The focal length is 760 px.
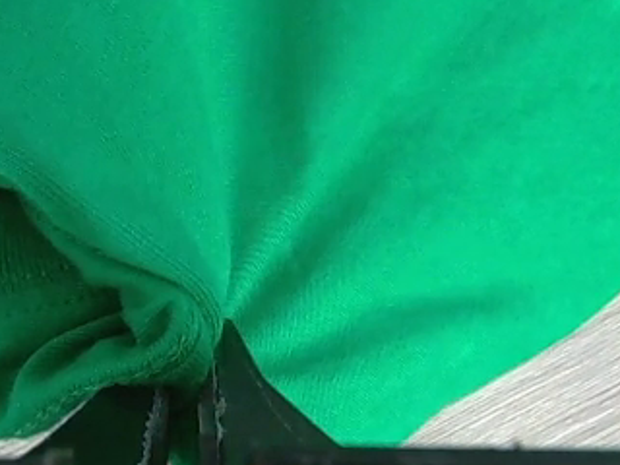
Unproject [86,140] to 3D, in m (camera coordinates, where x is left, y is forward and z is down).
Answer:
(0.036, 0.118, -0.015)

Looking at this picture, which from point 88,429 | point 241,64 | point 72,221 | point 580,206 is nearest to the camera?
point 88,429

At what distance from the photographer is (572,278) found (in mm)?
206

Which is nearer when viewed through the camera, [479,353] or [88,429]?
[88,429]

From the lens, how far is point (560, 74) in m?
0.17

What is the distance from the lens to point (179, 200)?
0.12 metres

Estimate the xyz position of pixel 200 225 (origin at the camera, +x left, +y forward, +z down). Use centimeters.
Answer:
(1.9, 12.9, -0.1)

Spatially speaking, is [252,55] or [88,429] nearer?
[88,429]

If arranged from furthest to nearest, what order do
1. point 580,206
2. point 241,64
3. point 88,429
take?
point 580,206 → point 241,64 → point 88,429

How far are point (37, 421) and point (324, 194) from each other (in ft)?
0.26

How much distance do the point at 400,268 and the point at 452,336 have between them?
3.0 centimetres

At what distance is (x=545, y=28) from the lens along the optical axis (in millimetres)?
168

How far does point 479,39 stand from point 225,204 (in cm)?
6.4

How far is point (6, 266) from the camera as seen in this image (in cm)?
12.7

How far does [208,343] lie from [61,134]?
41 millimetres

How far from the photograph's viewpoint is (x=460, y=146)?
0.17m

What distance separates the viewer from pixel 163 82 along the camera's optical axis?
5.10 inches

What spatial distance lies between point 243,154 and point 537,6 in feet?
0.23

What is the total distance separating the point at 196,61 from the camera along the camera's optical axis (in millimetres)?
143

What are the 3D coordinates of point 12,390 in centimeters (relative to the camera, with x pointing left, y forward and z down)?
(5.0, 12.3, 2.7)

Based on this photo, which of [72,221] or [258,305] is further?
[258,305]

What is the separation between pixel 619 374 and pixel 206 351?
203 mm

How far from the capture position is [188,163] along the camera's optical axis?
0.429ft
